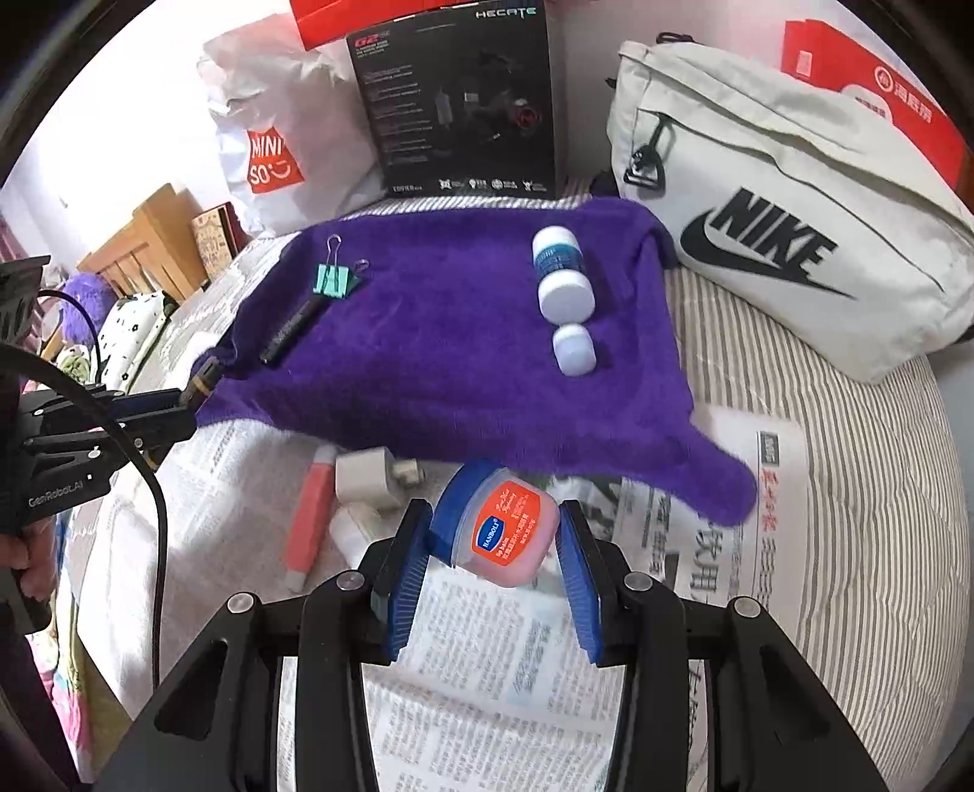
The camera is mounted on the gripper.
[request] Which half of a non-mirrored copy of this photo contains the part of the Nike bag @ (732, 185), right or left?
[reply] right
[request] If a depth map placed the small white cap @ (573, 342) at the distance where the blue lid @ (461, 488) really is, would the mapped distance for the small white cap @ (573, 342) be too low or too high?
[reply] too low
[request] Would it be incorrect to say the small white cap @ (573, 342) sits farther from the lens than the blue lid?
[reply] no
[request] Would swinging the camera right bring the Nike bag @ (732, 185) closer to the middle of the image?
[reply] yes
